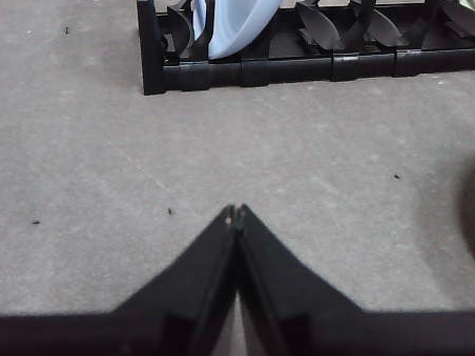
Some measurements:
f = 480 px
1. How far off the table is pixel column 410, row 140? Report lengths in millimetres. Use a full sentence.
Measured up from the table, pixel column 410, row 140 is at 0 mm.
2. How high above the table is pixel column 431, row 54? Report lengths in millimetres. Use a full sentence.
Relative to the table, the height of pixel column 431, row 54 is 18 mm.
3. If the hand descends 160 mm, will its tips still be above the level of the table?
No.
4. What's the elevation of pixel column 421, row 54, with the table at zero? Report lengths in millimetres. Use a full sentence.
Pixel column 421, row 54 is 19 mm above the table.
